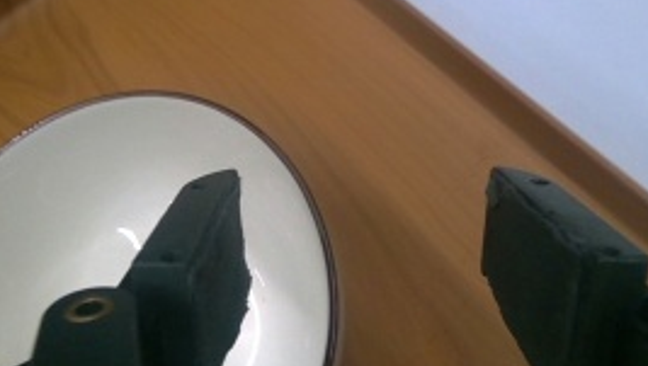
What's the z-distance of the point at (x=190, y=306) from the camera (m)? ~0.069 m
From the camera, how far is the tray seen at (x=411, y=163) (m)? ~0.191 m
depth from camera for the bowl seen at (x=23, y=258)
(in m) ~0.155 m
